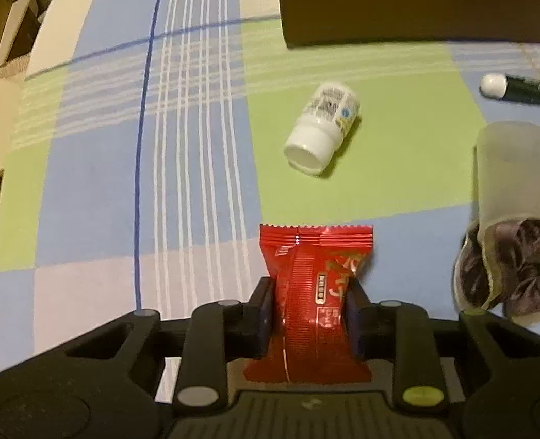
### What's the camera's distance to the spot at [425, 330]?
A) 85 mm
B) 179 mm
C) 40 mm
A

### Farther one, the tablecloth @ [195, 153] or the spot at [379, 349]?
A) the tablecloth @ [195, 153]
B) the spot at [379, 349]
A

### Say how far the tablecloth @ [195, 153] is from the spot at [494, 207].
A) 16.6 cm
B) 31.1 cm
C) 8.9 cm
A

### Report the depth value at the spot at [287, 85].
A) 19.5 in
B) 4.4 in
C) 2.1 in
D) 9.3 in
D

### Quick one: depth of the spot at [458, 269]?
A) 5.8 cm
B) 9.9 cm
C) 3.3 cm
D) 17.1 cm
D

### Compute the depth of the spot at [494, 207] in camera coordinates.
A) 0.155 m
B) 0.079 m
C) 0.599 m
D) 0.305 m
A

